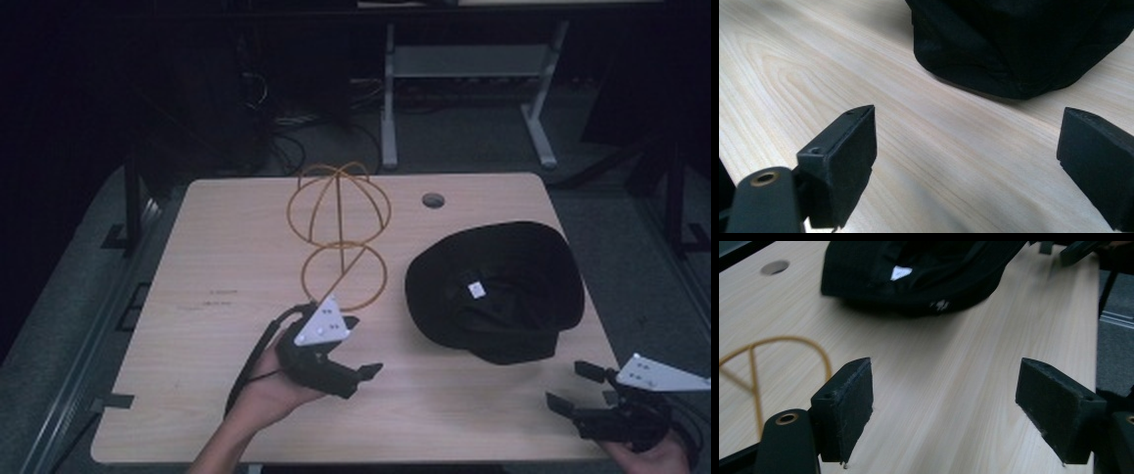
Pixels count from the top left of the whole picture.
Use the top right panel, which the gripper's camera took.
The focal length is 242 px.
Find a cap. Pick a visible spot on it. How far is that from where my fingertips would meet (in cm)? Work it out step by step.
Where the fingertips would meet: pixel (962, 114), depth ≈ 11.2 cm
Cap: pixel (1025, 22), depth ≈ 11.7 cm
Ahead = object depth - fingertip depth = 11.7 - 11.2 = 0.5 cm
Right of the fingertips ≈ 3.1 cm
Down from the fingertips ≈ -4.5 cm
Distance = √(ahead² + right² + down²) = √(0.5² + 3.1² + (-4.5)²) = 5.5 cm
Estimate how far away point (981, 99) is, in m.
0.169
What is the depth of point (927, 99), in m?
0.175
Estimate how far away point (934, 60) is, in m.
0.173
